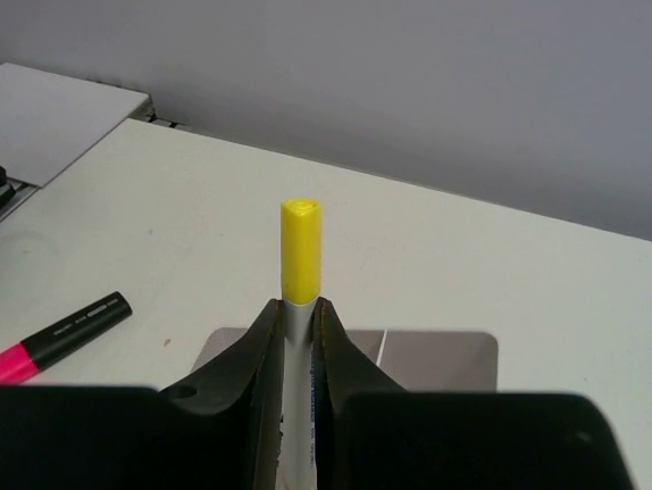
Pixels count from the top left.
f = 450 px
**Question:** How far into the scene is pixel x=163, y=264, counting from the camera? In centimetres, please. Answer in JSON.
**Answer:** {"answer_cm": 37.8}

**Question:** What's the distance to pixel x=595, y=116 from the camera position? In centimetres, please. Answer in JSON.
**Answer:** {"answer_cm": 41.2}

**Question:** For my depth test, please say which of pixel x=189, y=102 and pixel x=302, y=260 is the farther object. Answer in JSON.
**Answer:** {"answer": "pixel x=189, y=102"}

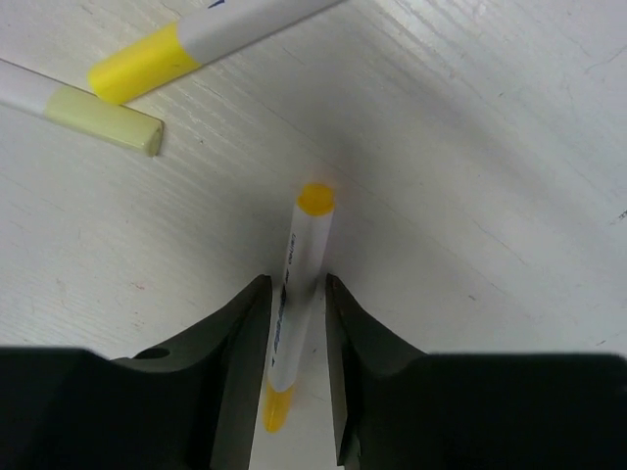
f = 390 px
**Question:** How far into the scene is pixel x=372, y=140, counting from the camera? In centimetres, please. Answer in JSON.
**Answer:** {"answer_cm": 12.0}

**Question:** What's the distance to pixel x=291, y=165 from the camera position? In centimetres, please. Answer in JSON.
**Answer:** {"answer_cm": 12.5}

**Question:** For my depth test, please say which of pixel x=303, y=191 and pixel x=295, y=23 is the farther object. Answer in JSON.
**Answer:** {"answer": "pixel x=303, y=191"}

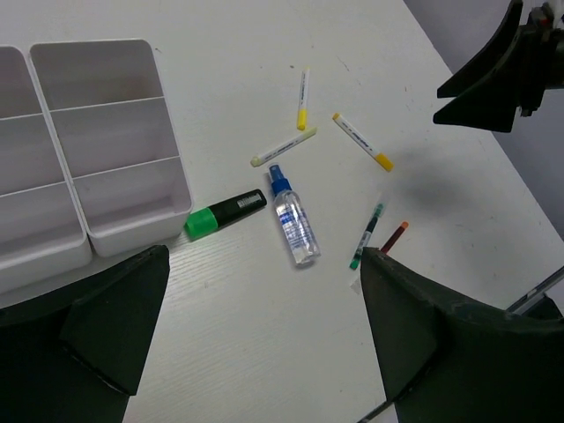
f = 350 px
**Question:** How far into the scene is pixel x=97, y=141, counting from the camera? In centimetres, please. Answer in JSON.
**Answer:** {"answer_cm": 32.8}

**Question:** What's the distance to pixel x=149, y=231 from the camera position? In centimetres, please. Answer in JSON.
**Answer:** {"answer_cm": 33.2}

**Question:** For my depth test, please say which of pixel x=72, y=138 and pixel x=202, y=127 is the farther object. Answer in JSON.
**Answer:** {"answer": "pixel x=202, y=127"}

